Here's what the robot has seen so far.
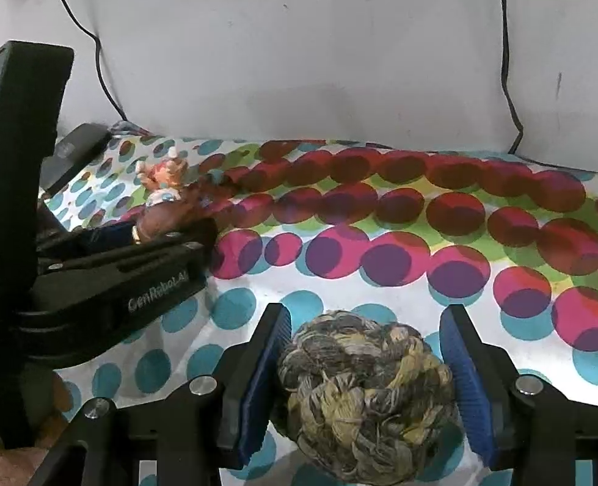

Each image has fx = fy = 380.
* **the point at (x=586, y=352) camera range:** 105 mm.
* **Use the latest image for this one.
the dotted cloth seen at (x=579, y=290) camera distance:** 122 mm.
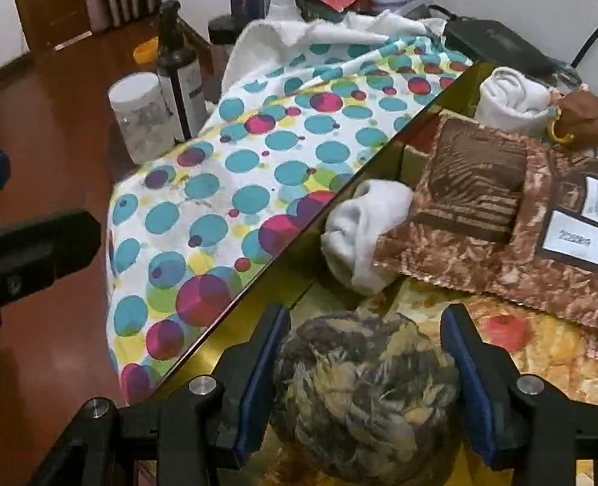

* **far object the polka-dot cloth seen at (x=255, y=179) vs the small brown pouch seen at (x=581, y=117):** The polka-dot cloth.
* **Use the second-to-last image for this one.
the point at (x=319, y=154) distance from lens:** 244 mm.
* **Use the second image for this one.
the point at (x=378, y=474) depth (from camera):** 78 mm.
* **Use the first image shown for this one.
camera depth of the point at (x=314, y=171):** 235 mm.
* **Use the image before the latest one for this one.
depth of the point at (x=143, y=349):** 184 mm.
